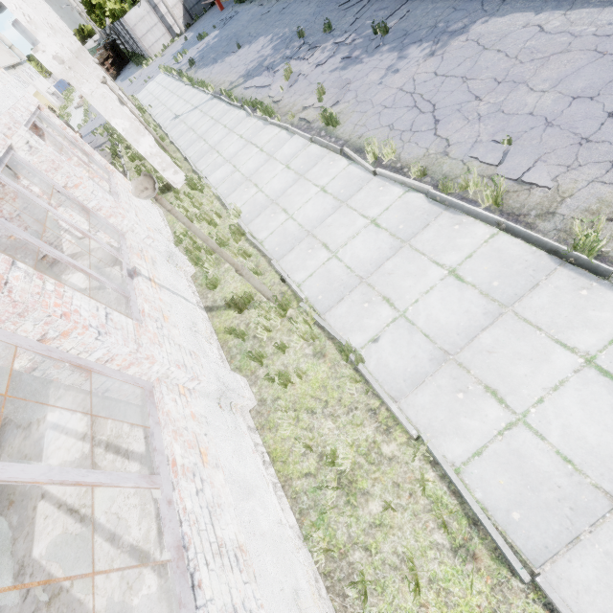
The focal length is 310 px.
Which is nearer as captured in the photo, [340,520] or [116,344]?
[116,344]

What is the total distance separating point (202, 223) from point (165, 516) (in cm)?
825

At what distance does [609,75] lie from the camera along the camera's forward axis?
17.2 feet

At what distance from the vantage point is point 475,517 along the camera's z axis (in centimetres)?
328

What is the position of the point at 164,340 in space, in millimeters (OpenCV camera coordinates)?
(-1945, 465, 4191)

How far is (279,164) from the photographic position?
355 inches

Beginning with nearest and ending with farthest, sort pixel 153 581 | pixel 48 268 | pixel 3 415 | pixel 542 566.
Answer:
pixel 542 566
pixel 153 581
pixel 3 415
pixel 48 268

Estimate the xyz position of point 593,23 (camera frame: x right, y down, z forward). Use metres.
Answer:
(5.61, -5.53, 5.99)

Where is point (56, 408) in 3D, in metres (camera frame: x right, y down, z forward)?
(-4.82, 1.96, 5.90)

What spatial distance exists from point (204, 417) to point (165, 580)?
5.47 ft

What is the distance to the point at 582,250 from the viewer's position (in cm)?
395

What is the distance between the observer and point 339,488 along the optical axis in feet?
13.0

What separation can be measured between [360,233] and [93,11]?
276ft

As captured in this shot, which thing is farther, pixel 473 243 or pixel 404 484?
pixel 473 243

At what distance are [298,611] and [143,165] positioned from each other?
1749 centimetres

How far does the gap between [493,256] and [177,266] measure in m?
6.99

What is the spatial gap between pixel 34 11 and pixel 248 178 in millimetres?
11949

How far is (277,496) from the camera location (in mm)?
4125

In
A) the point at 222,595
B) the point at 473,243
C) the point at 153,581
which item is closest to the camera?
the point at 222,595

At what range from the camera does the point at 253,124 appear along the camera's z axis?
37.3 ft

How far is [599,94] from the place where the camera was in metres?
5.14

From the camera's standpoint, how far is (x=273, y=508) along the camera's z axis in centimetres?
387

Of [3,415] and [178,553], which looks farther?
[3,415]
